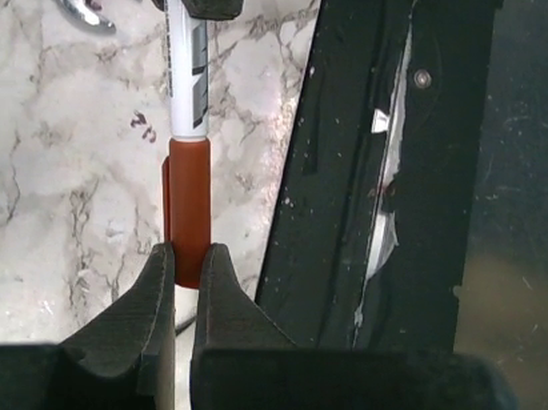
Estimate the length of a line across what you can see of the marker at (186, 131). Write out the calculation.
Actual size: about 6.9 cm
Opposite edges: (186, 11), (186, 286)
Size in pixels = 286 - 11 = 275 px
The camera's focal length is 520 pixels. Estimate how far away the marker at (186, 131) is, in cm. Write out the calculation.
Depth = focal length * actual size / size in pixels = 520 * 6.9 / 275 = 13.0 cm
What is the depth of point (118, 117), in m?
0.314
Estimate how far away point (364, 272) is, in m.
0.317
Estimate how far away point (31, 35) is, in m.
0.316
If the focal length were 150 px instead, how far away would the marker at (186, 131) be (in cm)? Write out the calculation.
Depth = focal length * actual size / size in pixels = 150 * 6.9 / 275 = 3.8 cm
